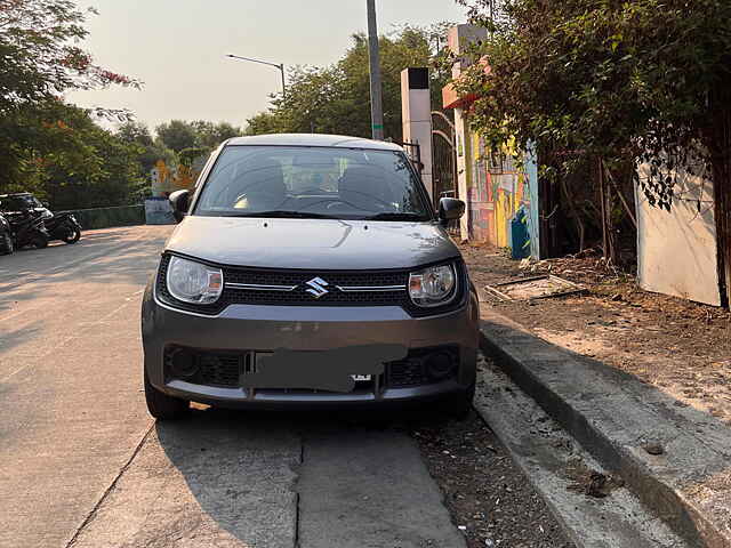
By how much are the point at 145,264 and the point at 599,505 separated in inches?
506

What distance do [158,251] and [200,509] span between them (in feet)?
52.5

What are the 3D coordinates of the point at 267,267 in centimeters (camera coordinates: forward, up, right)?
(400, 3, -48)

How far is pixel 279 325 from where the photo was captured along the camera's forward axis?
3.88 meters

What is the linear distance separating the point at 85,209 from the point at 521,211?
42.9 m

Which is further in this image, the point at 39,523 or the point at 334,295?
the point at 334,295

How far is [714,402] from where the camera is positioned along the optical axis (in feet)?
14.1

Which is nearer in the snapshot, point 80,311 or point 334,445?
point 334,445

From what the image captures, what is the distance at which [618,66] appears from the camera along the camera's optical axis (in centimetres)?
521

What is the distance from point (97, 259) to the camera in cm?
1705

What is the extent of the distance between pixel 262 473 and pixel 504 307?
437 cm

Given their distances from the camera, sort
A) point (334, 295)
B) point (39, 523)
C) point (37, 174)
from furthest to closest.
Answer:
point (37, 174), point (334, 295), point (39, 523)

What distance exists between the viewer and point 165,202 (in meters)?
48.5

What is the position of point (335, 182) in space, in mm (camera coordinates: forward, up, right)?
(5285, 601, -198)

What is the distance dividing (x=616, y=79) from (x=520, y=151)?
201 cm

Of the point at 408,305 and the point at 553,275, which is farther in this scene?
the point at 553,275

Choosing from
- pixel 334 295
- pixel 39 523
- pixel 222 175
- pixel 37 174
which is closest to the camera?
pixel 39 523

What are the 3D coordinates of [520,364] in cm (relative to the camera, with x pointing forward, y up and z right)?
(532, -60, 102)

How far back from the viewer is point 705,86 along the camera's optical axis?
5.23 meters

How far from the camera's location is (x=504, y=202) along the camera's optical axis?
13.4 metres

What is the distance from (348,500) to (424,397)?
794 millimetres

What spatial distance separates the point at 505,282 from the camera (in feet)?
30.8

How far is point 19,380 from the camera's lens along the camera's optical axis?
575 centimetres
